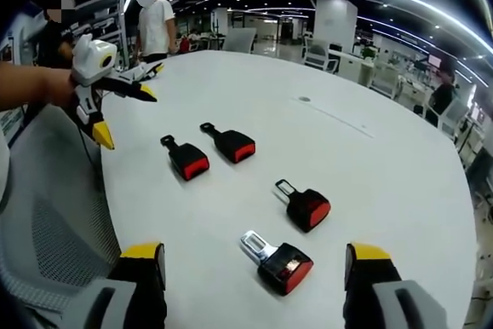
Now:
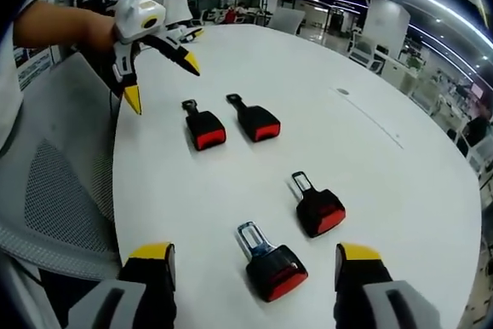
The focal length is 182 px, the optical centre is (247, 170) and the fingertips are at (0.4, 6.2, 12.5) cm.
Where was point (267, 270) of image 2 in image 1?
[276, 268]
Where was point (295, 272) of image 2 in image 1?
[302, 263]
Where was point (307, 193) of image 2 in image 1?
[292, 196]
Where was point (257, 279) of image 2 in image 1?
[270, 278]
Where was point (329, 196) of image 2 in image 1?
[312, 194]
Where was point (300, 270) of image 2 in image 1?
[306, 260]
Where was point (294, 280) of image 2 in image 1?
[302, 270]
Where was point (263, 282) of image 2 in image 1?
[276, 279]
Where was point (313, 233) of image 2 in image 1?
[307, 228]
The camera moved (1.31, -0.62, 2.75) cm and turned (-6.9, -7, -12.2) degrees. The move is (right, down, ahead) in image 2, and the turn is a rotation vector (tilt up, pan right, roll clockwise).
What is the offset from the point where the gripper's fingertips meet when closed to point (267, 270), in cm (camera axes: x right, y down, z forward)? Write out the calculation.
Same point in image 1: (276, 268)
Lens distortion: large, but it has little effect on this depth
With the camera's turn undone = (276, 268) rotated by (6.9, 7, 12.2) degrees = (278, 249)
Parallax in y = 249 - 270 = -21 px
Pixels from centre = 249 - 170 = 79 px
Depth = (focal length × move down - pixels from centre × move ahead) / parallax = (182 × (-0.62) - 79 × 2.75) / (-21) = (-112.84 - 217.25) / (-21) = -330.09 / (-21) = 15.7 cm
Right of the camera ≈ 1.9 cm
Down from the camera ≈ 9.7 cm
From the fingertips = (right, down, depth) - fingertips = (1.9, 9.7, 15.7) - (0.4, 6.2, 12.5) = (1.5, 3.5, 3.2) cm
Between the fingers? no
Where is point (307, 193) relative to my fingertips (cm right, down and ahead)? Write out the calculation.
Same point in image 1: (292, 196)
Lens distortion: small
With the camera's turn undone = (292, 196) rotated by (6.9, 7, 12.2) degrees = (311, 186)
Parallax in y = 186 - 193 = -7 px, too small to triangulate
Depth by eye ≈ 21.4 cm
Right of the camera ≈ 7.4 cm
Down from the camera ≈ 2.8 cm
From the fingertips = (right, down, depth) - fingertips = (7.4, 2.8, 21.4) - (0.4, 6.2, 12.5) = (7.0, -3.4, 8.9) cm
Between the fingers? no
